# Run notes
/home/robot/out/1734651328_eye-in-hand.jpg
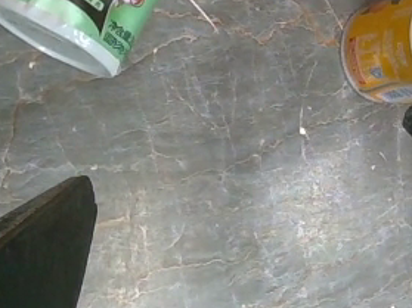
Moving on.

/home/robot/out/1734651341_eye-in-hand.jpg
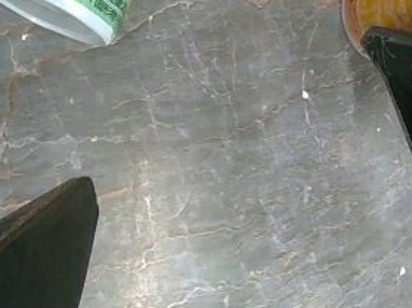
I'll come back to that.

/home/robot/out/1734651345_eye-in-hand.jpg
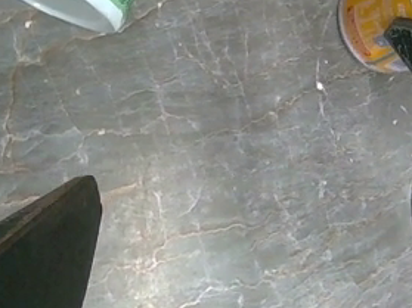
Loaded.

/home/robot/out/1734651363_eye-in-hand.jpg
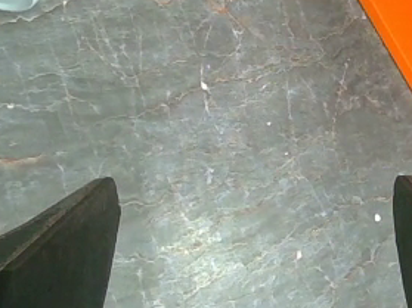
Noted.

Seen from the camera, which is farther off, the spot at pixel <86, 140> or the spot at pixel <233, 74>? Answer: The spot at pixel <233, 74>
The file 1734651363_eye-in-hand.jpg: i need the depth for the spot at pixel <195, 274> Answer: 360 mm
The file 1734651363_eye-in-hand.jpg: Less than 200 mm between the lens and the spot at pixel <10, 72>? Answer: No
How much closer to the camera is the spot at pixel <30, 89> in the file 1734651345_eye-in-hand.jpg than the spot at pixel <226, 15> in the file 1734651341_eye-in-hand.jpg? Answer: 53 mm
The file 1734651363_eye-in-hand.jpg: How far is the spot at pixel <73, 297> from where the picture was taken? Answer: 118 mm
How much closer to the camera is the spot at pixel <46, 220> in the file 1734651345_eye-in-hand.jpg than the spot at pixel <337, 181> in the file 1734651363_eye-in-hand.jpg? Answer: 333 mm
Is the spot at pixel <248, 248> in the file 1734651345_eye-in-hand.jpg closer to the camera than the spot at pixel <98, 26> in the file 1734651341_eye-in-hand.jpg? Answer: No
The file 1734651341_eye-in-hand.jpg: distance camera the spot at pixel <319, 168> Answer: 348 mm
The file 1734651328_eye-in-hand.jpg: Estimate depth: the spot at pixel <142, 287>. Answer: 312 mm
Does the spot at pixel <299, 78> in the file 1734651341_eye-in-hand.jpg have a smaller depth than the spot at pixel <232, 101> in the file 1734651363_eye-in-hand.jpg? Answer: Yes
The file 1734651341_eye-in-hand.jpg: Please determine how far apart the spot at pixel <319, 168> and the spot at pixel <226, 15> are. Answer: 108 mm
